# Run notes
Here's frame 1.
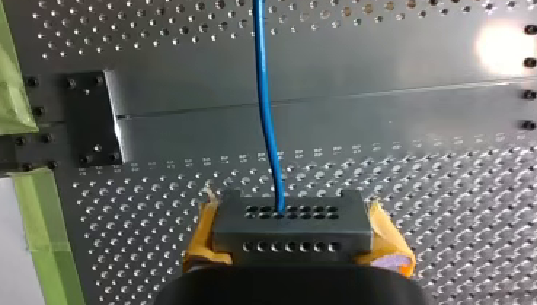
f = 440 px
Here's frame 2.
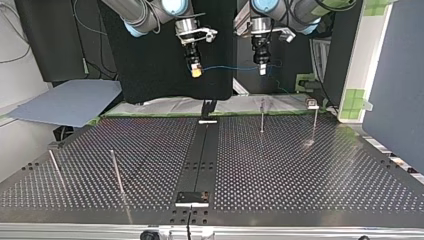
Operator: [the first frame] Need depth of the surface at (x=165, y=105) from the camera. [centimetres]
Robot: It's about 46.2 cm away.
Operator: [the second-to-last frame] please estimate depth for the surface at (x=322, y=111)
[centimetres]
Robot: The surface at (x=322, y=111) sits about 44.3 cm away.
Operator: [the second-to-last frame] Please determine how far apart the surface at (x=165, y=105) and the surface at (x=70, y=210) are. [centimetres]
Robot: Best guess: 16.8 cm.
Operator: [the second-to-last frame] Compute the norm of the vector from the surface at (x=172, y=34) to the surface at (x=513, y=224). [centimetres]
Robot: 39.9 cm or so.
